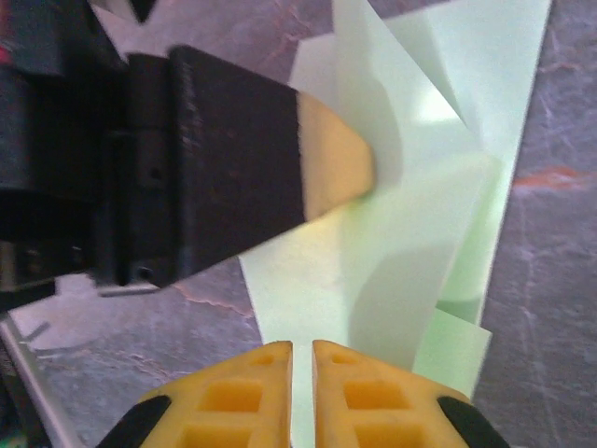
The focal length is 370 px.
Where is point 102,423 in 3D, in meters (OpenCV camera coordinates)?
(-0.111, 0.112, 0.201)

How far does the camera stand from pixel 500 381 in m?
0.092

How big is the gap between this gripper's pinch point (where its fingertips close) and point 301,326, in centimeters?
4.0

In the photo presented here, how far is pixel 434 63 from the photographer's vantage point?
12.2cm

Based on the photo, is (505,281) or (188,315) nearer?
(505,281)

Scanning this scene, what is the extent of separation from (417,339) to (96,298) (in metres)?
0.212

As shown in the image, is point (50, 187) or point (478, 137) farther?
point (478, 137)

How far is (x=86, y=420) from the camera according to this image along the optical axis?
21.2 cm

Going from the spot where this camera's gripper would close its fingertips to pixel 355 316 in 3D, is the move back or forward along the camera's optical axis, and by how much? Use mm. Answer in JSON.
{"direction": "forward", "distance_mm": 27}

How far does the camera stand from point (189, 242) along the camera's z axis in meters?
0.088

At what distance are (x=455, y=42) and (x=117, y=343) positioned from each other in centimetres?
22.2

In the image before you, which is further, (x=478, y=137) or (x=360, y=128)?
(x=360, y=128)

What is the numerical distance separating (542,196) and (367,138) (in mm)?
59

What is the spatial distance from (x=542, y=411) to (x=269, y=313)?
0.299ft

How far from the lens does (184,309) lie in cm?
17.7

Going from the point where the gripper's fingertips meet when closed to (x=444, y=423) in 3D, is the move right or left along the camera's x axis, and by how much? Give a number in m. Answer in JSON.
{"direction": "right", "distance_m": 0.022}

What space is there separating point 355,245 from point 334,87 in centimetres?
6.6

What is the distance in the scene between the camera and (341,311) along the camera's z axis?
124mm

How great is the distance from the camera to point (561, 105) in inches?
3.81

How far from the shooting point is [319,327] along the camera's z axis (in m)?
0.128

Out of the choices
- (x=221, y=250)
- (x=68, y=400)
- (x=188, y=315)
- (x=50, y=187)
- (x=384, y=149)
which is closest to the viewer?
(x=50, y=187)

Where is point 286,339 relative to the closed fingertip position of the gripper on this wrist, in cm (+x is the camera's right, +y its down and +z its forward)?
(-0.6, 0.9, 4.3)

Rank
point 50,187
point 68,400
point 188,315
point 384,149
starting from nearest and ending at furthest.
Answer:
1. point 50,187
2. point 384,149
3. point 188,315
4. point 68,400

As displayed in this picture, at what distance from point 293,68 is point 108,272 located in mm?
120

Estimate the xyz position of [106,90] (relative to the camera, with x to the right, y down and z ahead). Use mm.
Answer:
(-48, -32, 90)

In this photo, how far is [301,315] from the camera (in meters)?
0.134

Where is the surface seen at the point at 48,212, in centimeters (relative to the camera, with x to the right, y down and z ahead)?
(-6.1, -0.2, 8.7)
